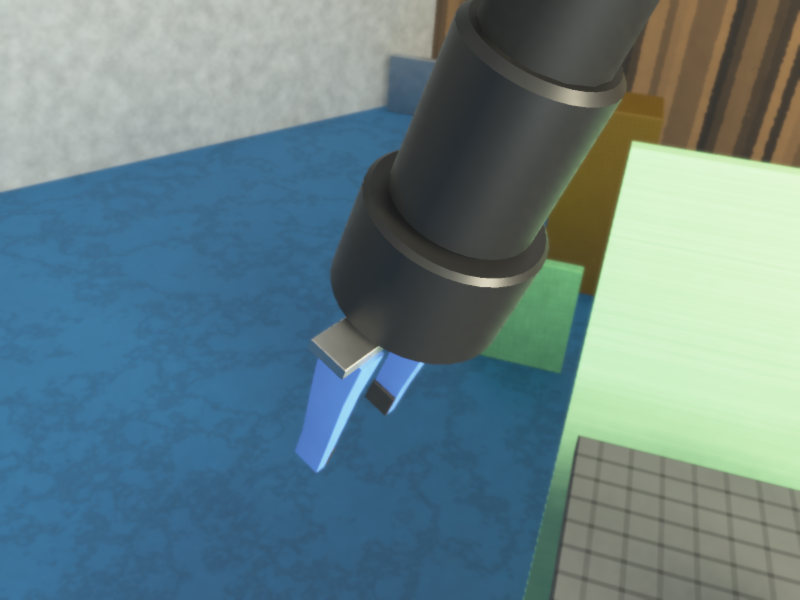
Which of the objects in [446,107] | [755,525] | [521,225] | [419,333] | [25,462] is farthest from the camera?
[25,462]

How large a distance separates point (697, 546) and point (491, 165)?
53.1cm

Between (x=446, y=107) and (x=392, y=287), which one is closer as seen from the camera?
(x=446, y=107)

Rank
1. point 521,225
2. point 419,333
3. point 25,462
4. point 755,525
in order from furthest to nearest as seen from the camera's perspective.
point 25,462 → point 755,525 → point 419,333 → point 521,225

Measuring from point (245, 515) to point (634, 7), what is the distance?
1426 millimetres

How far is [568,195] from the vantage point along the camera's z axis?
2177 mm

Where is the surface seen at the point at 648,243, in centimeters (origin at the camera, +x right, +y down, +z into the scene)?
(26.2, -6.0, 81.5)

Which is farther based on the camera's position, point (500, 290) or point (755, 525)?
point (755, 525)

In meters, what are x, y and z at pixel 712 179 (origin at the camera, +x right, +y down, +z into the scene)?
(0.309, -0.119, 0.764)

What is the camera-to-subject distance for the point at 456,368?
1.950 m

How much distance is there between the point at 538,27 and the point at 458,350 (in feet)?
0.399

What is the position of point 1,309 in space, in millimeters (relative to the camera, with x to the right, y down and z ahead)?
(-1047, 25, 2029)

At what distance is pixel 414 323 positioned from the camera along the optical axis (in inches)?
10.76

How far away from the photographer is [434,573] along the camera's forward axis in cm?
140.8

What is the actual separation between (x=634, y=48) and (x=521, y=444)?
6.430 feet

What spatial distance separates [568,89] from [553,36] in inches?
0.61

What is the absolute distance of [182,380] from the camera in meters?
1.831

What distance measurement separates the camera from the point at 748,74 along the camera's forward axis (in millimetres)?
2752

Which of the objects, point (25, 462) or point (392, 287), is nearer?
point (392, 287)

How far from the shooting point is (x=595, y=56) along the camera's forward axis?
0.699 ft

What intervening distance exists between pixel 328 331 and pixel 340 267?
24 mm

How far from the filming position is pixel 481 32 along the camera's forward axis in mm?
222

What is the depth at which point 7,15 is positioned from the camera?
7.905 feet
